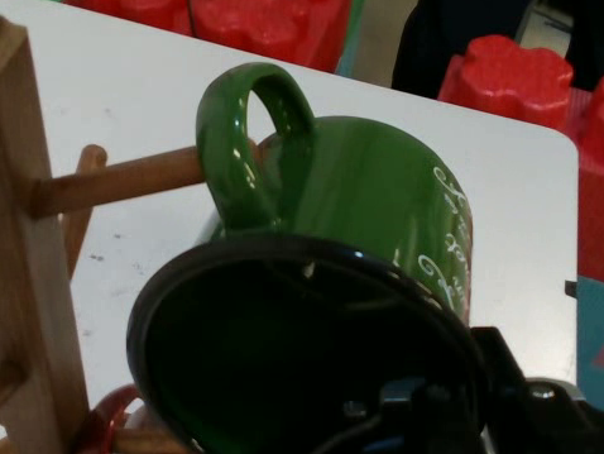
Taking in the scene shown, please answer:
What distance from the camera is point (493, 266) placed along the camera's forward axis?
579mm

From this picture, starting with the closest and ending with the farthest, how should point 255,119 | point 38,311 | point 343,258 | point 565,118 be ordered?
point 343,258 → point 38,311 → point 255,119 → point 565,118

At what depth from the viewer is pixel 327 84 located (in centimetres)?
71.5

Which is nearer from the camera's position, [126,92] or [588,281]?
[126,92]

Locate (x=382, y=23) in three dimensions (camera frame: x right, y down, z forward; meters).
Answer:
(0.173, -0.439, 1.654)

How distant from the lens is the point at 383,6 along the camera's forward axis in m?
1.700

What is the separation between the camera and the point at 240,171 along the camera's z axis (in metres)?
0.149

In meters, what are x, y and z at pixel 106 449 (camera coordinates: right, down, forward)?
(-0.073, 0.083, 0.288)

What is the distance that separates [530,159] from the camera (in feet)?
2.202

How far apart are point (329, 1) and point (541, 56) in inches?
11.06

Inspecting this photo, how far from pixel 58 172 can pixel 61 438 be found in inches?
13.99

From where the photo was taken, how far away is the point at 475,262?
0.580m

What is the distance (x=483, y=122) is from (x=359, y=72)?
0.846 metres

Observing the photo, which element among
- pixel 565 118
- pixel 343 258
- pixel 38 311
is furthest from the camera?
pixel 565 118

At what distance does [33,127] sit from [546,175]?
1.787 ft

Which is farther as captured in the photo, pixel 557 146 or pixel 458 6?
pixel 458 6

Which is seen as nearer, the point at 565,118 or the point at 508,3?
the point at 565,118

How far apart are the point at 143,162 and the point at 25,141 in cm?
2.9

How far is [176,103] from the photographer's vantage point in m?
0.674

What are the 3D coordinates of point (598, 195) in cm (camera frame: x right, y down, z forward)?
(32.1, -3.4, 82.6)

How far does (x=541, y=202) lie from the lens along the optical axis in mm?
634

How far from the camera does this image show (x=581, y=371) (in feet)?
3.320

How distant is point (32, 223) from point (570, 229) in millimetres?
499
